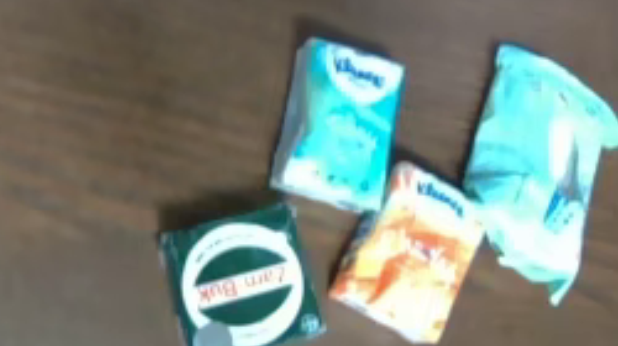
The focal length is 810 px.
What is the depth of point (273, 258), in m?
0.368
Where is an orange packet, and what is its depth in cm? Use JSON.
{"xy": [414, 245], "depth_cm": 37.6}
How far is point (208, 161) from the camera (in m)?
0.395
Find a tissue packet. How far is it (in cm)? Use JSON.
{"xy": [550, 127], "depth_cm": 40.1}
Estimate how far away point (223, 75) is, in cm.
40.5
